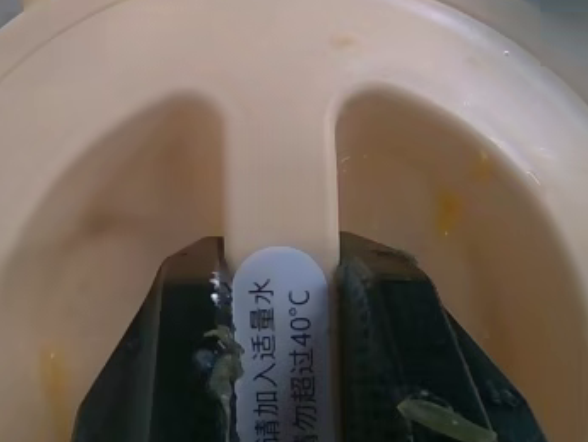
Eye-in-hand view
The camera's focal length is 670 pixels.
[request] From the camera's point of view, is the point at [245, 145] or the point at [446, 420] farther away?
[reply] point at [245, 145]
[request] Report the depth value at the point at [121, 192]. (in cm) Number only.
[reply] 11.0
[request] Estimate the distance from the camera to the point at [124, 162]. (in cm) Number only.
[reply] 10.8
[request] So how far away from us is the point at [583, 369] in this picture, in cm? Number only.
[reply] 10.4
[request] Give me the range from the camera to the point at [33, 303]. (in cm) Number only.
[reply] 10.4
